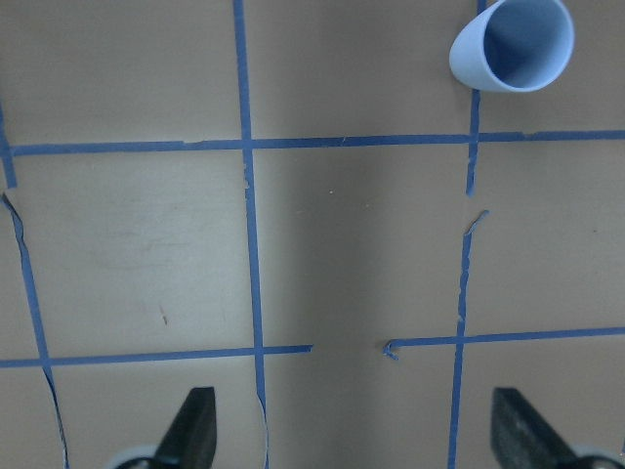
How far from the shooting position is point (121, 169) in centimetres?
46.1

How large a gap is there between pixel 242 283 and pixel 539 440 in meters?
0.414

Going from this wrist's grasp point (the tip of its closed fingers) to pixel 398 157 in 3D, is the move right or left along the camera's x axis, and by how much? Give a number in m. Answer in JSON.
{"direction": "right", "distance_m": 0.076}

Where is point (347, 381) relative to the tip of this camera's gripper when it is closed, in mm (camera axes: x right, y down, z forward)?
(25, 121, 387)

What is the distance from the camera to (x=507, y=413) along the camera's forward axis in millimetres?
133

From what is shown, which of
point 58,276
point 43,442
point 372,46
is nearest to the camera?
point 372,46

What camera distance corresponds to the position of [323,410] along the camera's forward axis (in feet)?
1.822

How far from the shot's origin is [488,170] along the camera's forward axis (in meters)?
0.494

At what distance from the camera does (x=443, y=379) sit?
0.557 m

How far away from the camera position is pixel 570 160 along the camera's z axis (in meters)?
0.498

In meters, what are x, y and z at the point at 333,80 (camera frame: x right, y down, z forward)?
(0.017, -0.155, 0.456)

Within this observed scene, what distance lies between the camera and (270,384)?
0.540 metres

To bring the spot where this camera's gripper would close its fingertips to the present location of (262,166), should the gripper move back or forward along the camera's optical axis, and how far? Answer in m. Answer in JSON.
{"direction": "forward", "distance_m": 0.312}

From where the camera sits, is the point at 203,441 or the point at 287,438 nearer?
the point at 203,441

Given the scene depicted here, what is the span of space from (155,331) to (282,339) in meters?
0.144

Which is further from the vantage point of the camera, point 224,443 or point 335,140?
point 224,443

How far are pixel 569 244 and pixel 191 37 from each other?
0.469 meters

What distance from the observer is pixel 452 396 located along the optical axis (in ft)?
1.854

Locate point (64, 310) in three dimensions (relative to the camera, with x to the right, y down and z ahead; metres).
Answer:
(-0.276, 0.084, 0.495)

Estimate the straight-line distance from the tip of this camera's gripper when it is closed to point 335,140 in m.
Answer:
0.348

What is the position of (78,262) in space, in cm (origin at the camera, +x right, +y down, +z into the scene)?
(-25.5, 3.1, 48.3)

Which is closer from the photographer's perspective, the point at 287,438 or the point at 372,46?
the point at 372,46

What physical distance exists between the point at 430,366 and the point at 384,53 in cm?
36.4

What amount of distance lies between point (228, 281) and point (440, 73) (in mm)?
316

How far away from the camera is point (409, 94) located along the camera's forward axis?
1.529ft

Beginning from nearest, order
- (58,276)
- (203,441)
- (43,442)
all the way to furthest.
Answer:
(203,441)
(58,276)
(43,442)

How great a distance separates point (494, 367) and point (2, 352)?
1.887 feet
